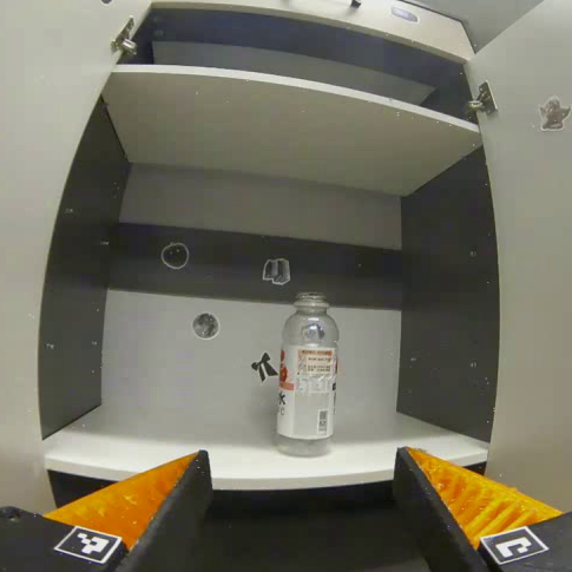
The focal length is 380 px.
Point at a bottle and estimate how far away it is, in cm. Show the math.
Pixel: (310, 331)
Endpoints: (278, 372), (336, 376)
Size in pixels = √((336 - 278)² + (376 - 372)²) = 58 px
Actual size ≈ 5.8 cm
Distance = focal length · actual size / size in pixels = 380 · 5.8 / 58 = 38.0 cm
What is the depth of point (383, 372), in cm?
63.3
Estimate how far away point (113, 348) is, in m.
0.51
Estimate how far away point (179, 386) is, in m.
0.54
